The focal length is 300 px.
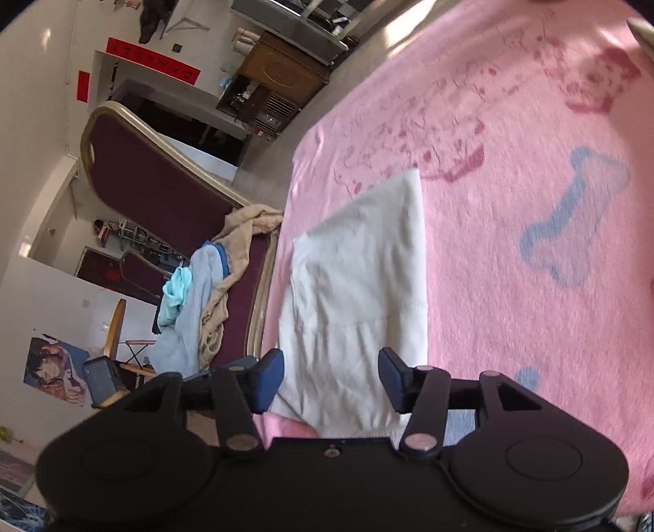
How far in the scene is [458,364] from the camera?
0.20 metres

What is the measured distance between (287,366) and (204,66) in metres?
2.88

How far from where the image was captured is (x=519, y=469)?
1.64 inches

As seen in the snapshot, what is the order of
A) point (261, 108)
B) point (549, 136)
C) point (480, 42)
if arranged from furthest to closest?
point (261, 108)
point (480, 42)
point (549, 136)

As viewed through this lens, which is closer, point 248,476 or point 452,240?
point 248,476

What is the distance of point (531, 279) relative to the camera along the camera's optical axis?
0.18 m

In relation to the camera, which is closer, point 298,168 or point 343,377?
point 343,377

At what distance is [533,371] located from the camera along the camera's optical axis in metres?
0.15

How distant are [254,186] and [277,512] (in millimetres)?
2787

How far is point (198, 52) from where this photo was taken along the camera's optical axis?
1.90 meters

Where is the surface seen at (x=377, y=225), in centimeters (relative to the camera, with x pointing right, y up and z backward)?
(4.8, 6.1, -31.9)

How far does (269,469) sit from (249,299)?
1.582 feet

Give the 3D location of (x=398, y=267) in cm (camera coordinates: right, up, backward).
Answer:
(5.9, 1.3, -27.0)

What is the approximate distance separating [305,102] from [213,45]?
3.325 ft

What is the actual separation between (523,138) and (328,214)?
28.6 cm

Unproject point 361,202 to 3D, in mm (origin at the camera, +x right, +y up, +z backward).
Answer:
(33, 93, -342)

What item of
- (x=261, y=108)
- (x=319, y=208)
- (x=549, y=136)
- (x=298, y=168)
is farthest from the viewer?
(x=261, y=108)

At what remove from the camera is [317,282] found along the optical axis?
1.186 feet

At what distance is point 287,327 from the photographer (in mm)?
374

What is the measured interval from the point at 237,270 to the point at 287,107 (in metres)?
2.20

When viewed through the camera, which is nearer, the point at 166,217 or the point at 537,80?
the point at 537,80

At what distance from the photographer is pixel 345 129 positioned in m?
0.49

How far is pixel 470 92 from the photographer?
268mm
